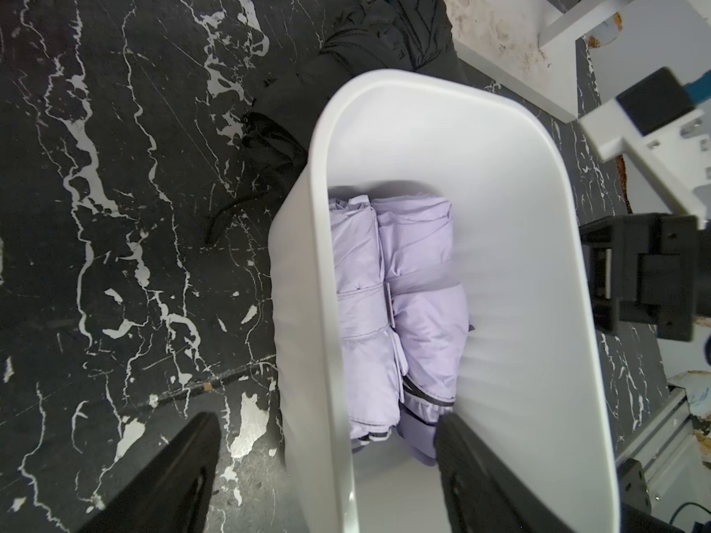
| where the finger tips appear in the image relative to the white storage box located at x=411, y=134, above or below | Below. |
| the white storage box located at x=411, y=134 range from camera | 6.5 inches. |
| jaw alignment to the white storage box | Right by 1.8 inches; up by 2.8 inches. |
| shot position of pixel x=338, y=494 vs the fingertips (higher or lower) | Lower. |
